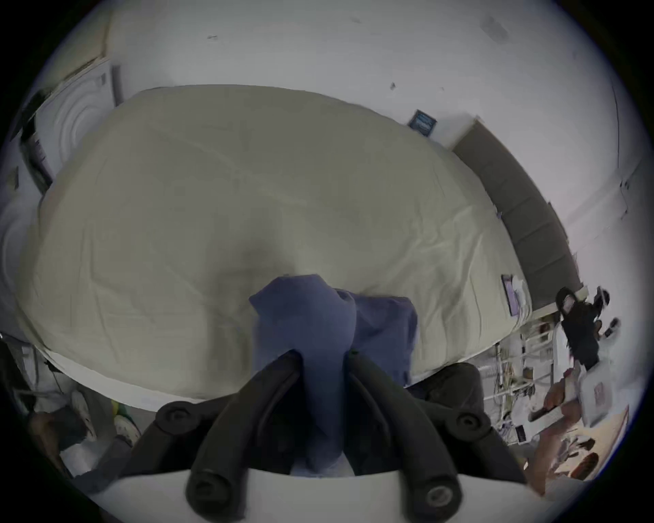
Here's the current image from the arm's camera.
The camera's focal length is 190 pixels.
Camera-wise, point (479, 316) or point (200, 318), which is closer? Point (200, 318)
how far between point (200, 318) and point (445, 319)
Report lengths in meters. 0.462 metres
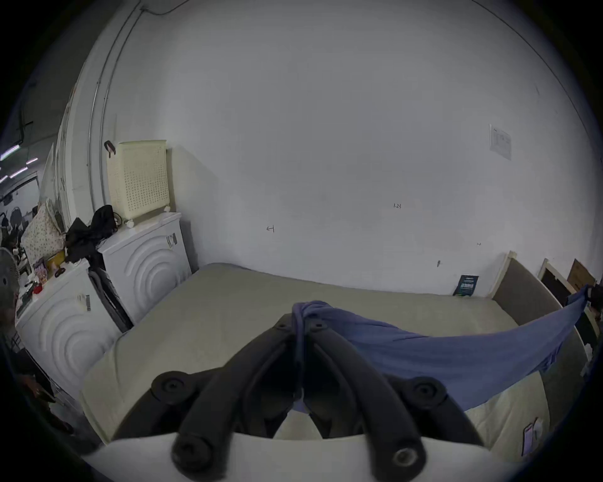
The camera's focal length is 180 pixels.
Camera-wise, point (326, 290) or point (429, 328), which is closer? Point (429, 328)
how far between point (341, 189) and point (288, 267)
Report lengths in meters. 0.533 metres
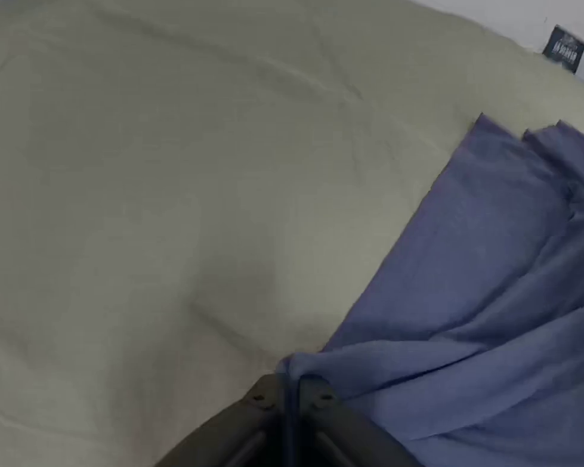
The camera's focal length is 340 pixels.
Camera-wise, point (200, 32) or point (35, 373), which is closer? Point (35, 373)
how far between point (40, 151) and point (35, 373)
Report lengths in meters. 0.186 metres
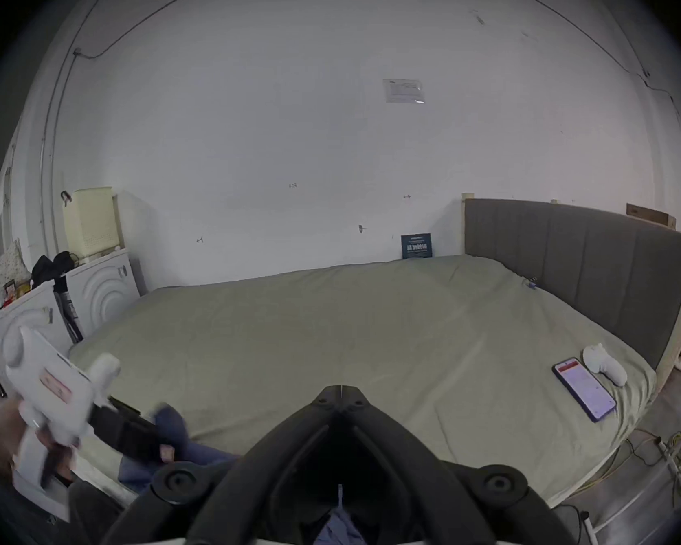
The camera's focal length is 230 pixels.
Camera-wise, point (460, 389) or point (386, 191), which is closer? Point (460, 389)
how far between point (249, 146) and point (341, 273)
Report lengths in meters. 0.882 metres
